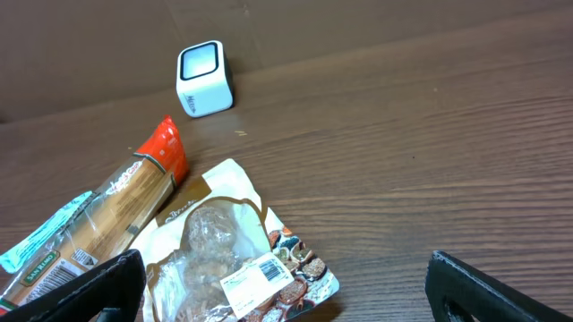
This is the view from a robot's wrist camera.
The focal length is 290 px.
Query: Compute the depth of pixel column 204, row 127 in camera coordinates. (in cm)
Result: Depth: 49.3 cm.
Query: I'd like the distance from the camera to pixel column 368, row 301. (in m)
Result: Depth: 0.222 m.
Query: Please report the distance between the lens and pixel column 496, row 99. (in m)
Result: Maybe 0.349 m.
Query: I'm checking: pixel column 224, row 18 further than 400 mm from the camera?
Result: Yes
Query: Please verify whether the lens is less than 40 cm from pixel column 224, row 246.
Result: Yes
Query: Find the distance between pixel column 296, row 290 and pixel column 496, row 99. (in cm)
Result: It comes to 33.0 cm.
